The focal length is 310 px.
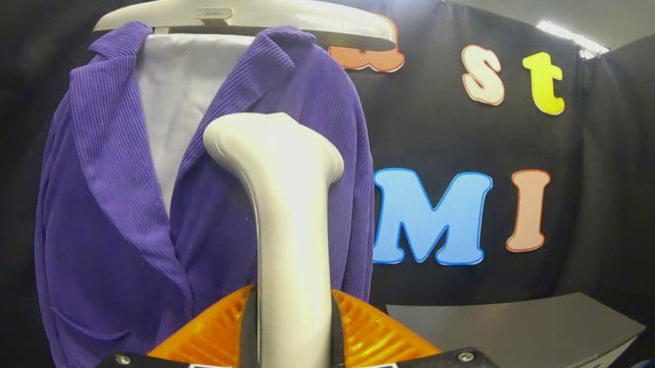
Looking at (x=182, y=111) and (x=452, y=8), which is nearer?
(x=182, y=111)

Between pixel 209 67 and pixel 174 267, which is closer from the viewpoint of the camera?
pixel 174 267

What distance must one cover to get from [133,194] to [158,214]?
3.0 cm

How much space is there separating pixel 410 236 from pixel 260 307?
0.768m

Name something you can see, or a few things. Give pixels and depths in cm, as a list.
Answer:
- purple jacket [112,208]: 21.3 cm
- table [513,337]: 39.5 cm
- garment steamer [288,276]: 11.7 cm

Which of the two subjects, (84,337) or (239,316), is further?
(84,337)

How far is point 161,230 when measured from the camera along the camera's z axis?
23.2cm

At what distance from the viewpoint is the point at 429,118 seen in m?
0.852

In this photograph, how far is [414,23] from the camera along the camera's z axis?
0.868m

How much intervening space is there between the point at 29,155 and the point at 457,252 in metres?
1.235

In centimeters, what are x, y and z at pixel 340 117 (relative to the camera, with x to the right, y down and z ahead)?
(1.2, -6.4, 25.8)

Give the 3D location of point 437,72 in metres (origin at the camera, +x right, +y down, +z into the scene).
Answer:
(0.345, -0.378, 0.861)

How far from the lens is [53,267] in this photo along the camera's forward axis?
22.8cm

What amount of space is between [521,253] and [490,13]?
3.175 ft

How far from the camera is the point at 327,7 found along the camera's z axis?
0.285m

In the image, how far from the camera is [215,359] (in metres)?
0.080

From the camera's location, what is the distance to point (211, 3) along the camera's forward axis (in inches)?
10.97

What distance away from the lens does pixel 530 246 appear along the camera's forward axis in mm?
844
